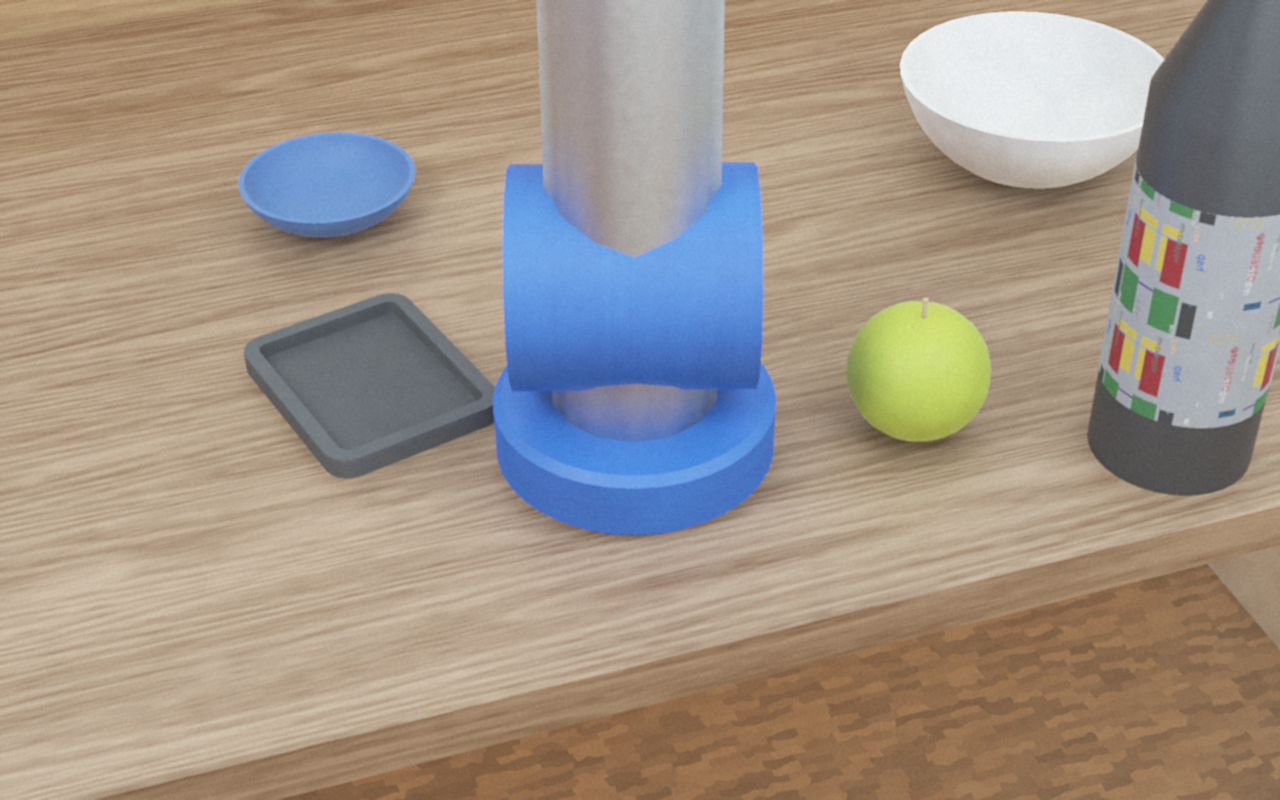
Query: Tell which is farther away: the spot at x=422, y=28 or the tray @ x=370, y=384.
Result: the spot at x=422, y=28
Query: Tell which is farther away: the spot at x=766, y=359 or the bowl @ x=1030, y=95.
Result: the bowl @ x=1030, y=95
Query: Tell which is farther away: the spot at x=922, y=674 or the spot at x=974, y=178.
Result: the spot at x=922, y=674
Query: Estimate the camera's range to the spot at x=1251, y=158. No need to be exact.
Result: 751 millimetres
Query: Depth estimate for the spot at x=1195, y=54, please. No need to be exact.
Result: 754 millimetres
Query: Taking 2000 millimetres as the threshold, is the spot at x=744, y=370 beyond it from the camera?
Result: nope
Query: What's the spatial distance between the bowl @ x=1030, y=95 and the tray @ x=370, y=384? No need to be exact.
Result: 458 millimetres
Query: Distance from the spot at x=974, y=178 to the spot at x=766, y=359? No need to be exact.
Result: 217 millimetres
